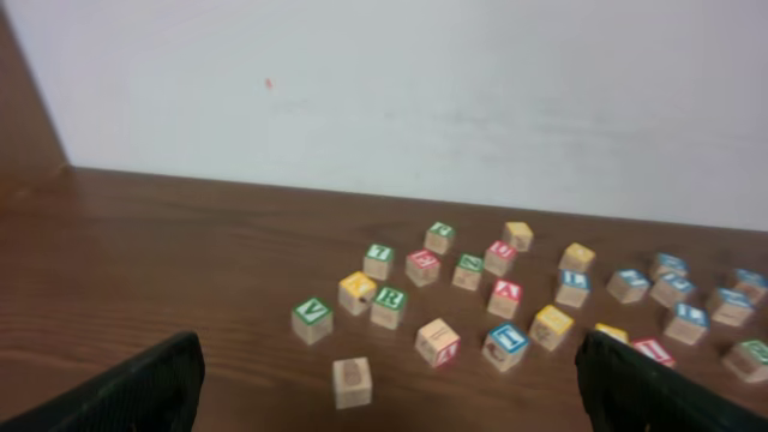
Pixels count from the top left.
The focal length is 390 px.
- the lone pale cube distance to camera (meters): 0.334
- object width the lone pale cube (meters): 0.034
